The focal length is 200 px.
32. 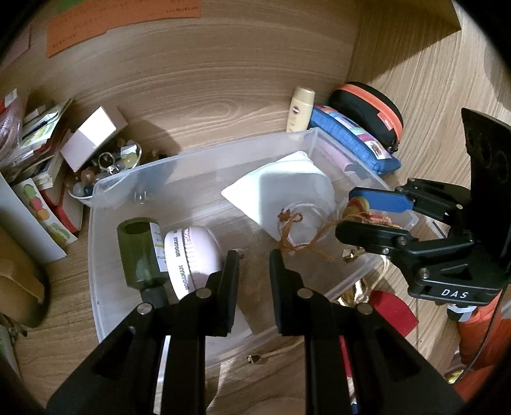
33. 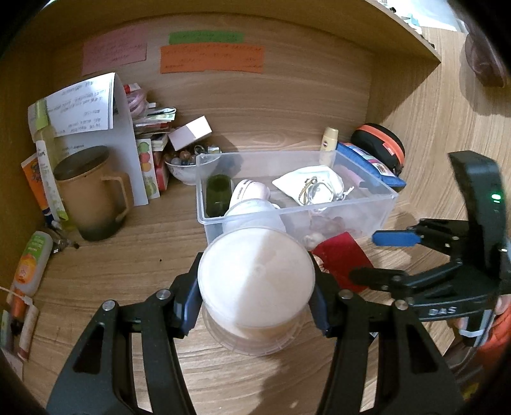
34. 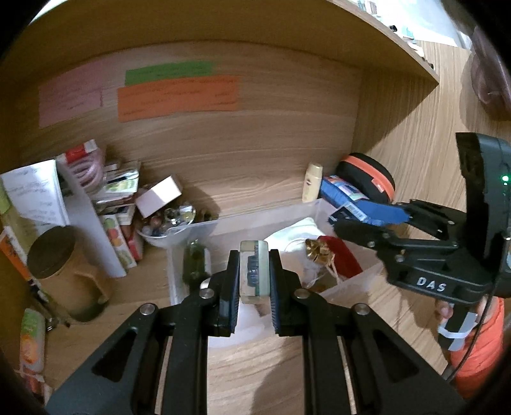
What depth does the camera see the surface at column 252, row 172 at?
From where the picture was taken, the surface at column 252, row 172 is about 15.9 inches away.
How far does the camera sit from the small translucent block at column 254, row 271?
Relative to the camera, the small translucent block at column 254, row 271 sits at a depth of 4.1 inches.
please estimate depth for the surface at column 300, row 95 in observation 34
From the look of it, the surface at column 300, row 95 in observation 34 is 13.8 inches from the camera.
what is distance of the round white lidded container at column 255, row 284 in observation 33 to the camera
The camera depth at the round white lidded container at column 255, row 284 in observation 33 is 3.1 inches.
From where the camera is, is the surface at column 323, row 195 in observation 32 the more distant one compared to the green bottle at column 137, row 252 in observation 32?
yep
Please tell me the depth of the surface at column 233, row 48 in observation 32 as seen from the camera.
The estimated depth of the surface at column 233, row 48 in observation 32 from the camera is 8.3 inches.
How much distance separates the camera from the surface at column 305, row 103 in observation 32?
From the lens, the surface at column 305, row 103 in observation 32 is about 11.4 inches away.
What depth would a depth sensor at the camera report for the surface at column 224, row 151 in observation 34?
The surface at column 224, row 151 in observation 34 appears at a camera distance of 14.0 inches.
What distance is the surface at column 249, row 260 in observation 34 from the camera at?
The surface at column 249, row 260 in observation 34 sits 4.3 inches from the camera.
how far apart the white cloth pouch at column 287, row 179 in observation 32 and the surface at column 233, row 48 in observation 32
The actual distance between the white cloth pouch at column 287, row 179 in observation 32 and the surface at column 233, row 48 in observation 32 is close to 8.3 inches.
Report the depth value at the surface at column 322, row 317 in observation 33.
The surface at column 322, row 317 in observation 33 lies at roughly 2.7 inches from the camera.
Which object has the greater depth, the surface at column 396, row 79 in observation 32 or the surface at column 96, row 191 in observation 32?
For the surface at column 396, row 79 in observation 32 versus the surface at column 96, row 191 in observation 32, the deeper object is the surface at column 396, row 79 in observation 32.
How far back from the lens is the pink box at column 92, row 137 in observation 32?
The pink box at column 92, row 137 in observation 32 has a depth from the camera of 5.6 inches.
